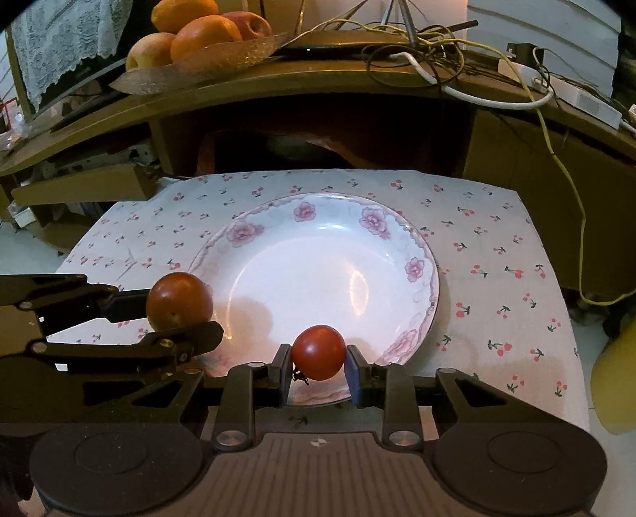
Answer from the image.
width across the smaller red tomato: 1.0 inches.
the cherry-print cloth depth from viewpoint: 9.6 inches.
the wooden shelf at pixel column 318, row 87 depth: 10.1 inches.
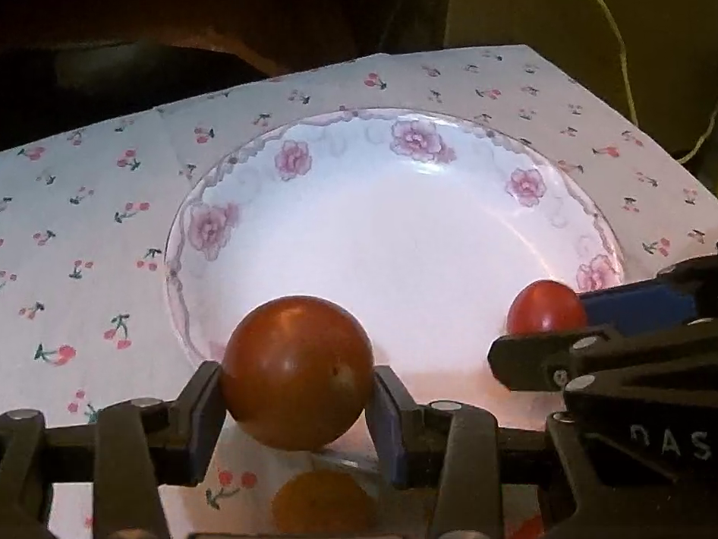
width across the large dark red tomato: 1.4 inches.
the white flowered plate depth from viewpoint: 10.8 inches.
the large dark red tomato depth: 5.0 inches.
